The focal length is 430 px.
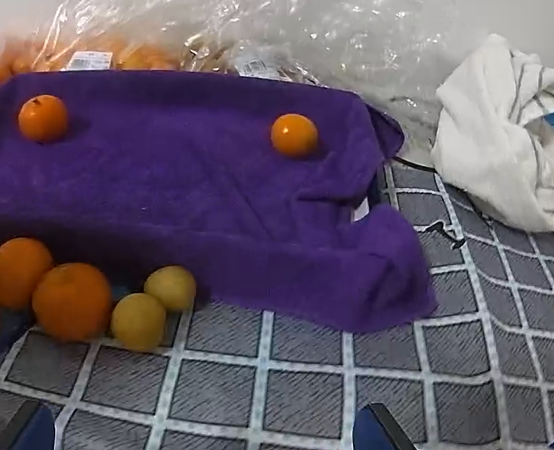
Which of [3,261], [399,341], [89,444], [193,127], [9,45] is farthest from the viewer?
[9,45]

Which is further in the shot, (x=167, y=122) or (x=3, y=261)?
(x=167, y=122)

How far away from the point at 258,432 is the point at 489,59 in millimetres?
355

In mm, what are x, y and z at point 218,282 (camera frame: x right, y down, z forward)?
(-31, 30, 223)

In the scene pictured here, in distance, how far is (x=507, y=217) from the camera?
30.0 cm

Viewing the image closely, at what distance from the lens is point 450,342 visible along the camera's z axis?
0.736 ft

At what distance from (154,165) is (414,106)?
26.9 cm

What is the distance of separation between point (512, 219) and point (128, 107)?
0.33 meters

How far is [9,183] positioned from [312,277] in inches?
9.14

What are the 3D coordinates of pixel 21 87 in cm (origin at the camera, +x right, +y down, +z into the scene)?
(-23.7, -14.3, 35.1)

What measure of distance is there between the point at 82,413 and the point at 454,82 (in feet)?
1.30

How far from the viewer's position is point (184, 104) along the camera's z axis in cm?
36.6

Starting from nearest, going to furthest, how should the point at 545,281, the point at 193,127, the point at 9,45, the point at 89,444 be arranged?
the point at 89,444
the point at 545,281
the point at 193,127
the point at 9,45

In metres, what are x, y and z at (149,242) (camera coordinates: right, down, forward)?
(-0.064, 0.008, 0.212)

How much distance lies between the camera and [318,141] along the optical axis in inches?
13.71

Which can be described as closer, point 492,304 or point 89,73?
point 492,304

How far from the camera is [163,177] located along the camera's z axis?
297mm

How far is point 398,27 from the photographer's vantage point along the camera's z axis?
1.360 ft

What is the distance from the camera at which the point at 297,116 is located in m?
0.32

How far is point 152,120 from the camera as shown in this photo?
357 millimetres

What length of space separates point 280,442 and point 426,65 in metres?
0.40

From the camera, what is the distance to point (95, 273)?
0.20 m

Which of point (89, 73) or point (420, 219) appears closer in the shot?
point (420, 219)
